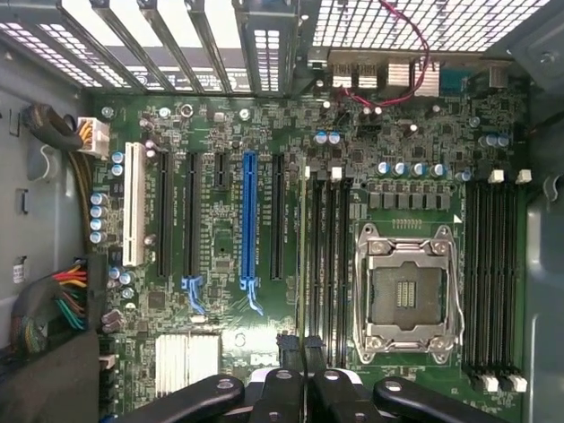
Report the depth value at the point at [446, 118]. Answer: ~263 mm.
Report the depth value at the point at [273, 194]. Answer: ~256 mm.
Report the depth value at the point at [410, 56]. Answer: ~229 mm.
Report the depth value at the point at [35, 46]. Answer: ~186 mm.
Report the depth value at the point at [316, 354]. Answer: ~122 mm.
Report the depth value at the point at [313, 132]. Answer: ~261 mm.
